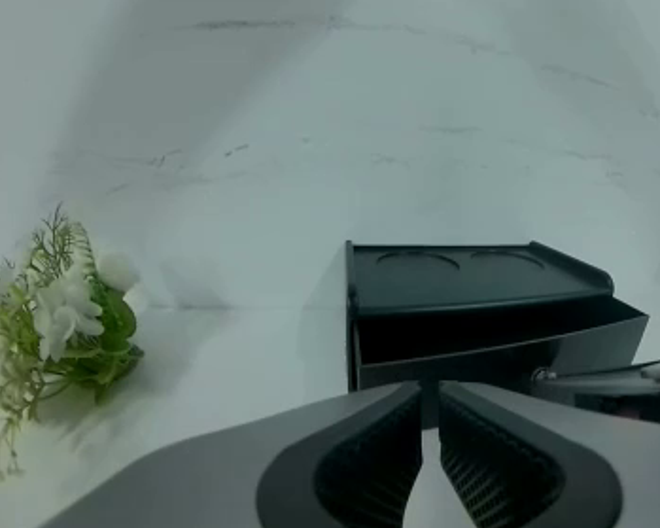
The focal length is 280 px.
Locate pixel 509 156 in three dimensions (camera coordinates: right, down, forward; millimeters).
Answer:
(198, -126, 267)

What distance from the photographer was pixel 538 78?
0.232m

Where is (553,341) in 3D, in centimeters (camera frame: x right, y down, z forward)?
(13.2, 5.2, 13.6)

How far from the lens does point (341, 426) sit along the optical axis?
0.076 meters

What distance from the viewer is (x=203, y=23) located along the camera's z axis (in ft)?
0.811

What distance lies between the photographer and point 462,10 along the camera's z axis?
21.9 cm

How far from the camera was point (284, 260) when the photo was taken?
32.2cm

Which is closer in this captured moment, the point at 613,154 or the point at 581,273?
the point at 581,273

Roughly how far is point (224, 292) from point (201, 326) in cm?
4.5

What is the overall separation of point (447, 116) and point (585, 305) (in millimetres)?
238

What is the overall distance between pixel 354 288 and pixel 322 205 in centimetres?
13.3

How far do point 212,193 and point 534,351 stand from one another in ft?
1.047

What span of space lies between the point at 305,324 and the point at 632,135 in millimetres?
519

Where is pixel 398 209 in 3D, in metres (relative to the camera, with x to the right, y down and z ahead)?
(0.071, -0.059, 0.297)

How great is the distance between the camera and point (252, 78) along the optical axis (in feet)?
0.865

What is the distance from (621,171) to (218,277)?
55.4 cm

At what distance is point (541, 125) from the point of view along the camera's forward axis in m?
0.250

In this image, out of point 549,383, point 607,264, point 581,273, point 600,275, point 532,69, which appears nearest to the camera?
point 549,383

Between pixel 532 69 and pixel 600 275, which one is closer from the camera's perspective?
pixel 600 275

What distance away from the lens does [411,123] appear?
0.876 ft

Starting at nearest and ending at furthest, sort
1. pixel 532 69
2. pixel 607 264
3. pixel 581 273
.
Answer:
1. pixel 581 273
2. pixel 532 69
3. pixel 607 264

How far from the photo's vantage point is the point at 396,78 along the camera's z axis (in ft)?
0.830

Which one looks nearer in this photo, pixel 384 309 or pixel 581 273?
pixel 384 309
